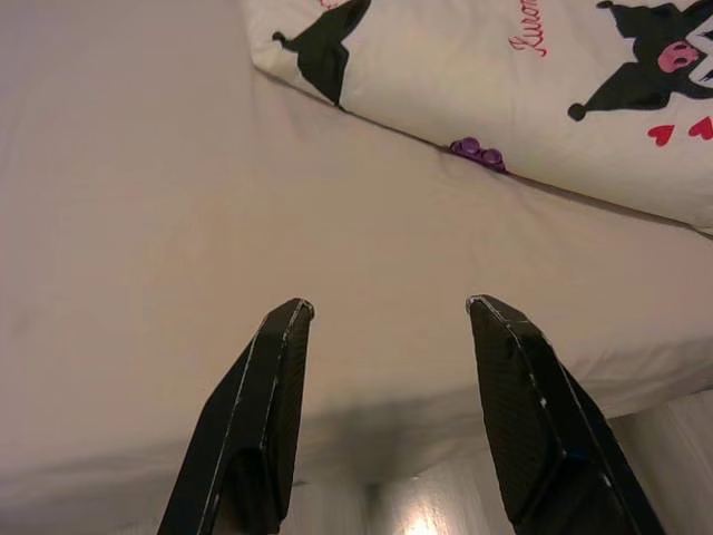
pixel (668, 390) compared to pixel (579, 401), nearer: pixel (579, 401)
pixel (365, 229) camera depth: 0.50 m
depth at pixel (607, 433): 0.07 m
sensor-to-pixel (465, 514) distance: 0.75 m
depth at pixel (475, 213): 0.51 m
distance from camera to pixel (201, 472): 0.06 m
